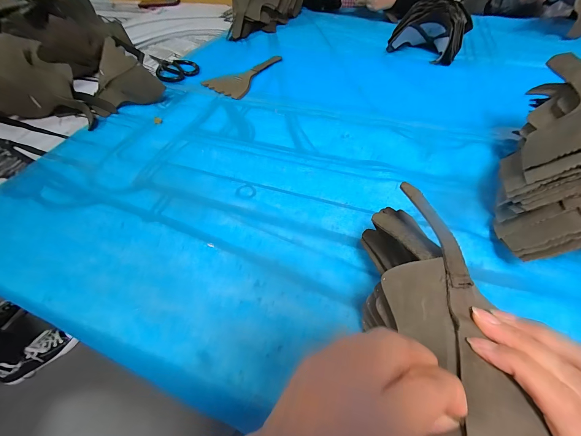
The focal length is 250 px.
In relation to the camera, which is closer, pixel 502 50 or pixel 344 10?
pixel 502 50

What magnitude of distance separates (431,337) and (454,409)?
5.6 cm

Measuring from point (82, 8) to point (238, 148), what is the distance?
1.748 ft

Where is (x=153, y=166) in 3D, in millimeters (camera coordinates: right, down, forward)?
(-213, -80, 387)

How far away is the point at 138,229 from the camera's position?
0.308 m

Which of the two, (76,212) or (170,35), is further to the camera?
(170,35)

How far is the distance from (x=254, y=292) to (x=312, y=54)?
615 millimetres

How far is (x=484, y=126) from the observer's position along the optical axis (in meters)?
0.433

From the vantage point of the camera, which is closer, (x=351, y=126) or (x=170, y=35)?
(x=351, y=126)

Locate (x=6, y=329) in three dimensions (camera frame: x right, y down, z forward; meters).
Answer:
(-1.222, 0.480, 1.075)

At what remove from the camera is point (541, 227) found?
255 millimetres

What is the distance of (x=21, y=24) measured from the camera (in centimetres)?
50.6

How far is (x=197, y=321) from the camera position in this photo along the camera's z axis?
25.1cm

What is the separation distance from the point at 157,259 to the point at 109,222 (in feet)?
0.306

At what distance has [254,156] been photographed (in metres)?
0.402

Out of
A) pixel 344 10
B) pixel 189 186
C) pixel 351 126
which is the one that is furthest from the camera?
pixel 344 10

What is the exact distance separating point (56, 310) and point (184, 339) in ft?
0.464

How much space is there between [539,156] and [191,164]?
1.431 ft

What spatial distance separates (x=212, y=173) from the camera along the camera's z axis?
380mm

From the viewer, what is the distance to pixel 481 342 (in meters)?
0.153

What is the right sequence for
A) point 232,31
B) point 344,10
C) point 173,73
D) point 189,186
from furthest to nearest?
point 344,10, point 232,31, point 173,73, point 189,186

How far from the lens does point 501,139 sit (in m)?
0.406

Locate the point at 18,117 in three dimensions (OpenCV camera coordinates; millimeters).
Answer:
(-503, -185, 462)
